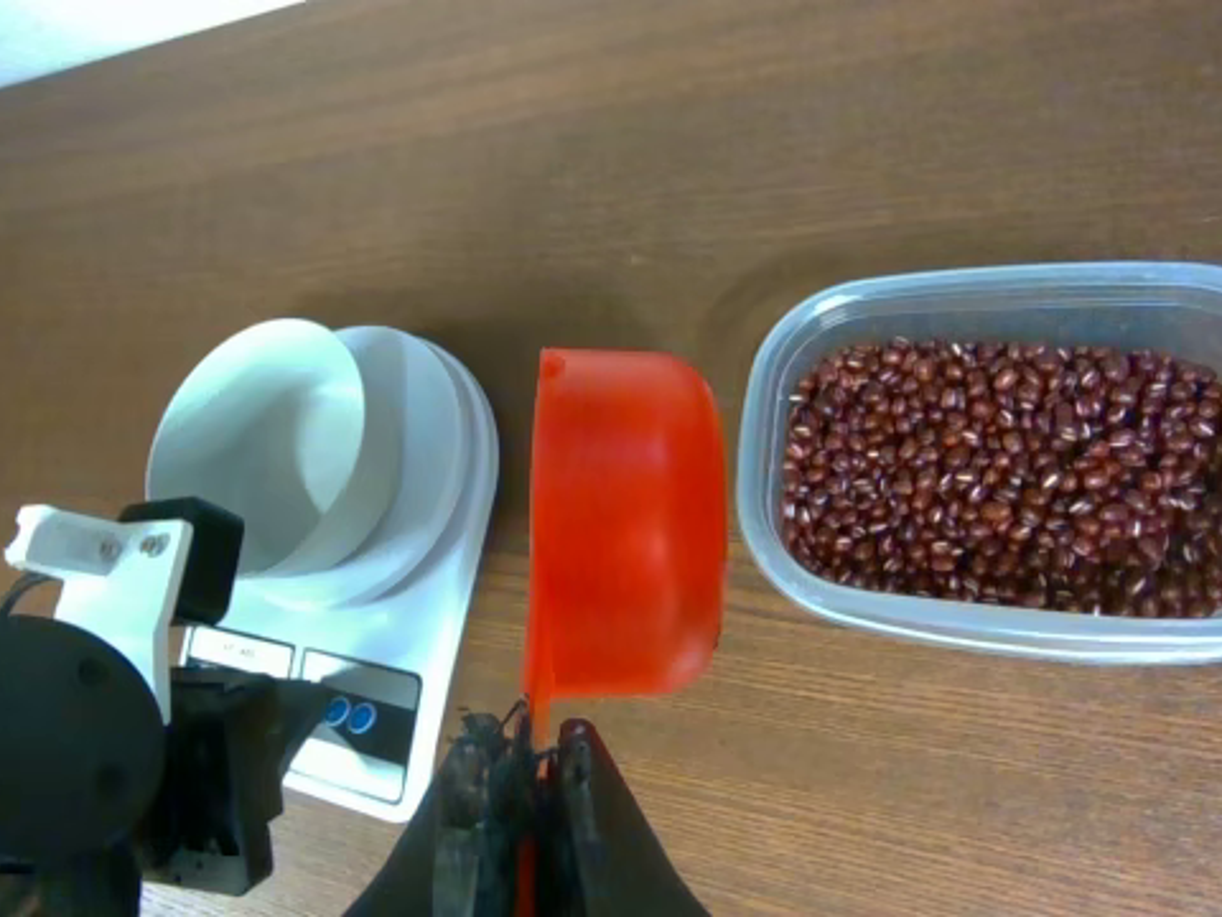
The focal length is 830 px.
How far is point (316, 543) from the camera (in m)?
0.337
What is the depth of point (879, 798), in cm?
29.3
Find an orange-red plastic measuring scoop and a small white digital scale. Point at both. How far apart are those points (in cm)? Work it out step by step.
Orange-red plastic measuring scoop: at (627, 582), depth ≈ 9.4 cm
Small white digital scale: at (355, 625), depth ≈ 38.0 cm
Gap in the image plane ≈ 11.5 cm
Depth gap = 38.0 - 9.4 = 28.6 cm
Straight-line distance = √(gap in the image plane² + depth gap²) = √(11.5² + 28.6²) = 30.8 cm
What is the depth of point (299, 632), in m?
0.392
